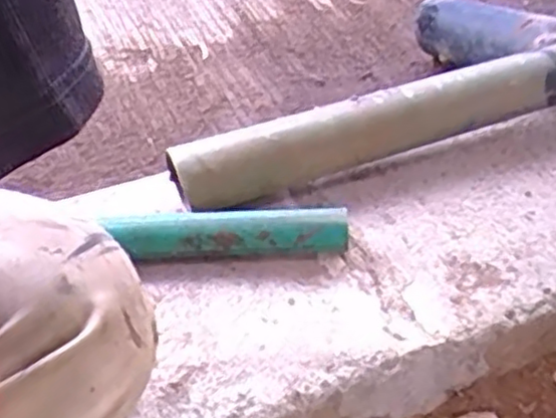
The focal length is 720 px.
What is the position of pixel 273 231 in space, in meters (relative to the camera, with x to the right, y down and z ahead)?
(-0.003, 0.016, 0.513)

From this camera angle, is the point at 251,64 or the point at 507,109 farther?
the point at 251,64

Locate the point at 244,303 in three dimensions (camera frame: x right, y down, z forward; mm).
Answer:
(-23, 66, 499)

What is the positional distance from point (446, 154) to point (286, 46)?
1.099ft

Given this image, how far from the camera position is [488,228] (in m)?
0.566

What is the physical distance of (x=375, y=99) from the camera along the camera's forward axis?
0.601m

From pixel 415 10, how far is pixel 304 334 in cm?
62.0

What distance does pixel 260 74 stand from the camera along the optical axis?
33.88 inches

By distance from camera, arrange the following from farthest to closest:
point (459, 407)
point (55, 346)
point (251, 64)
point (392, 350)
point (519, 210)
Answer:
point (251, 64) > point (519, 210) > point (459, 407) > point (392, 350) > point (55, 346)

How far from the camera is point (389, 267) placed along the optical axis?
529 millimetres

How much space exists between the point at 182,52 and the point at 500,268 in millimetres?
498

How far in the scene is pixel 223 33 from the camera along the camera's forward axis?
2.987ft

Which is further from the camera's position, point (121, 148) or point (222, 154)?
point (121, 148)

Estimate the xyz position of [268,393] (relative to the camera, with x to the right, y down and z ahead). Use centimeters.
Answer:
(-0.6, 11.4, 44.6)

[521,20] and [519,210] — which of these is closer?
[519,210]

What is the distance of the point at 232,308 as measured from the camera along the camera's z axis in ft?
1.624

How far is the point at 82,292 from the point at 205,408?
5.66 inches

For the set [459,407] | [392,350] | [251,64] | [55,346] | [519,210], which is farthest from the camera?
[251,64]

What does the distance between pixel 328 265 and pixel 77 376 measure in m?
0.244

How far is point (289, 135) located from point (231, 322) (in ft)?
0.529

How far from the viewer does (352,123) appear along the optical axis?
0.583 metres

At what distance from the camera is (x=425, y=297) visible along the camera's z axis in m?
0.509

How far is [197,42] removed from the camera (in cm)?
89.3
